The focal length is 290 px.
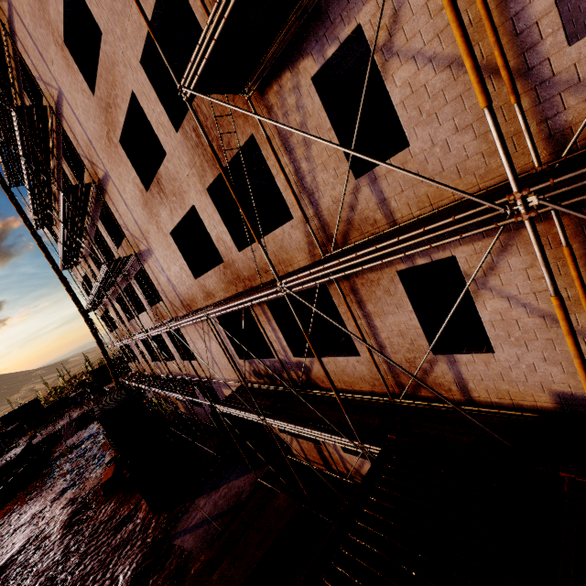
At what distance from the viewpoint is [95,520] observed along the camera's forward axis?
17.2 m

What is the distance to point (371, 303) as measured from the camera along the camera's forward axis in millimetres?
6801

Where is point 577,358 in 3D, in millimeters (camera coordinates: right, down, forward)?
(2966, 683, 3057)

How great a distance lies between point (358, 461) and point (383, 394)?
12.9 feet

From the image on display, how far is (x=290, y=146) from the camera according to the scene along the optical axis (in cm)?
639

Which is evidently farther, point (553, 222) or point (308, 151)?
point (308, 151)

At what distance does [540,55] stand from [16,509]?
38671mm

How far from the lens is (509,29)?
140 inches

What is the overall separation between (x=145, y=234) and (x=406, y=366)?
12978 millimetres

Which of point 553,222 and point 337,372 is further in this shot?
point 337,372

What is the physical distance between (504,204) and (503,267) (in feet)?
7.03

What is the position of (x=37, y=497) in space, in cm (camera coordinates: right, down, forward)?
(-2133, 1706, 2442)

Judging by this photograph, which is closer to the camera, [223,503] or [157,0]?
[157,0]

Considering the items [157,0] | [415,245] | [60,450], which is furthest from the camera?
[60,450]

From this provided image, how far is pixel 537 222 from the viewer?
4188 mm

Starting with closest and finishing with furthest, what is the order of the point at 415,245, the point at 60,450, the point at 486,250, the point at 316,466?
the point at 486,250, the point at 415,245, the point at 316,466, the point at 60,450

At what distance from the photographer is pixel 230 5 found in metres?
3.96

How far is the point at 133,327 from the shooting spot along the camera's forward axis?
24688 mm

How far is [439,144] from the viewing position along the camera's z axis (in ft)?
15.0

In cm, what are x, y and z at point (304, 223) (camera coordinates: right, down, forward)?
(28, -167, 710)

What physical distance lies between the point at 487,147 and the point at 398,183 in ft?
4.50

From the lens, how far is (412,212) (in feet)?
17.3

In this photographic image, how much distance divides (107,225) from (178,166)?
37.4 feet
